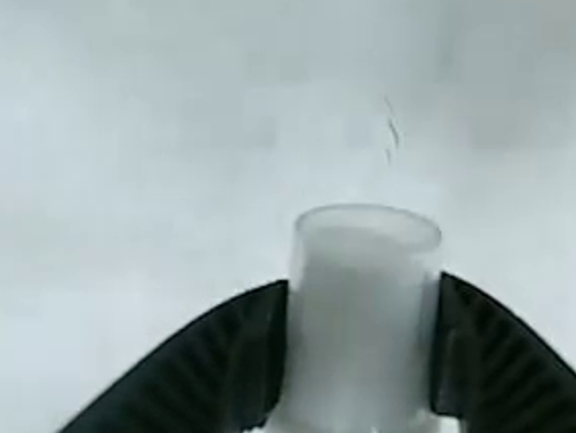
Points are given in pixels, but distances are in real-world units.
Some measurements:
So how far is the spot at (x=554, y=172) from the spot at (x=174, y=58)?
67 mm

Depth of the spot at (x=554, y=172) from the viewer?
Its depth is about 150 mm.

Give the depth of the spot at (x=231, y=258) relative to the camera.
175 mm, roughly.

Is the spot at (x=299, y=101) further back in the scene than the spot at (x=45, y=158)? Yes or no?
no

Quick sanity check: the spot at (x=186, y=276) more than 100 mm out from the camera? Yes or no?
yes

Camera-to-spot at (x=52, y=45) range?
It's about 167 mm away.

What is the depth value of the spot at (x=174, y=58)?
It's 160 mm away.

